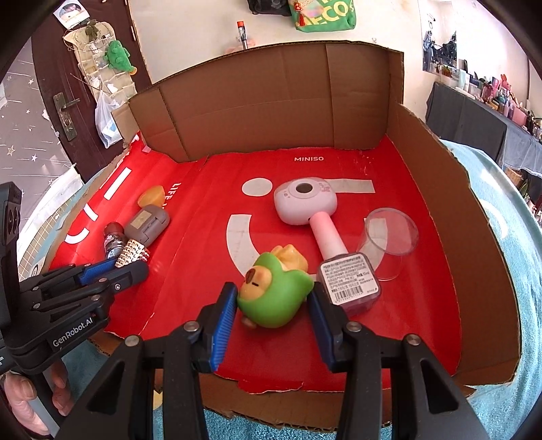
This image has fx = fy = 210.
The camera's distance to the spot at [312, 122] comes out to 22 centimetres.
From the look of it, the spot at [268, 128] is 23 centimetres from the camera.
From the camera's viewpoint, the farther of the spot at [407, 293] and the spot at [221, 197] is the spot at [221, 197].
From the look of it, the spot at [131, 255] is 16 centimetres from the camera.
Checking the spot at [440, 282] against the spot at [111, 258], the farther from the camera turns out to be the spot at [111, 258].
